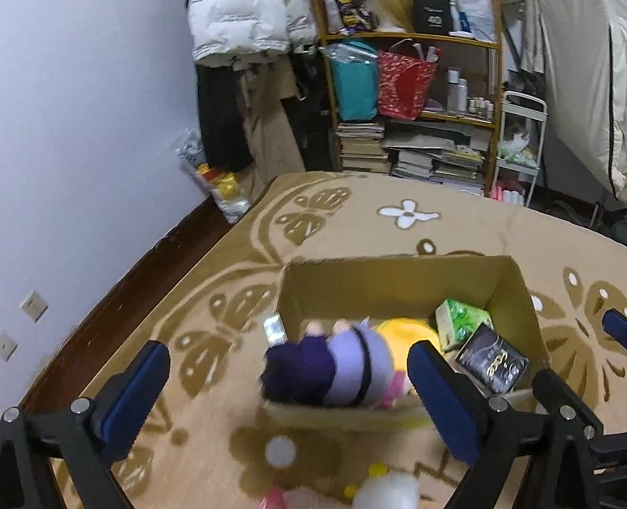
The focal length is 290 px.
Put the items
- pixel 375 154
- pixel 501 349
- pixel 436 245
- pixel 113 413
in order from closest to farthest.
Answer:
pixel 113 413 < pixel 501 349 < pixel 436 245 < pixel 375 154

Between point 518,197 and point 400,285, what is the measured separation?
3.750 ft

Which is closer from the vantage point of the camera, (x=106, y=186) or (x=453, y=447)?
(x=453, y=447)

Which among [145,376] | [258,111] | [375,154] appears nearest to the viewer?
[145,376]

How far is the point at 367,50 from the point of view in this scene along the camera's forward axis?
863mm

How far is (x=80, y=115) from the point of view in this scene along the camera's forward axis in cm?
66.4

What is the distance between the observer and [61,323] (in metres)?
0.751

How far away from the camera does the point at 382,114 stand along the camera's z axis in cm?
107.4

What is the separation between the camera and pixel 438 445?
9.02 inches

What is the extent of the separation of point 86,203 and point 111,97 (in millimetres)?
409

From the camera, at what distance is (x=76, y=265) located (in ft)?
2.601

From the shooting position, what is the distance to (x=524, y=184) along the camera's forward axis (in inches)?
40.97

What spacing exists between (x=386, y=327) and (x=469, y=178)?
108.7 centimetres

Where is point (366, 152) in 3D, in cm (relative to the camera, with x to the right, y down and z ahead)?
(22.6, -42.6, 115.0)

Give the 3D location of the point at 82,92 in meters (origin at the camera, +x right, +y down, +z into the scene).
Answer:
(-0.782, -0.577, 0.637)

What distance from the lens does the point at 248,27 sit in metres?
0.637

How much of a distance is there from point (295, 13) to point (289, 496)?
1.150 meters

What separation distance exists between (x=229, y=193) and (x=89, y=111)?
705 millimetres

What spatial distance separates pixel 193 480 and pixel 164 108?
1.233 m

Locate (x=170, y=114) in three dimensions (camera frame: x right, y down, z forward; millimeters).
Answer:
(-587, -595, 1004)

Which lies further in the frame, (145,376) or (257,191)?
(257,191)

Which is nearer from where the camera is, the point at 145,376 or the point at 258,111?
the point at 145,376

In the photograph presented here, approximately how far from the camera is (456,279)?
282 mm
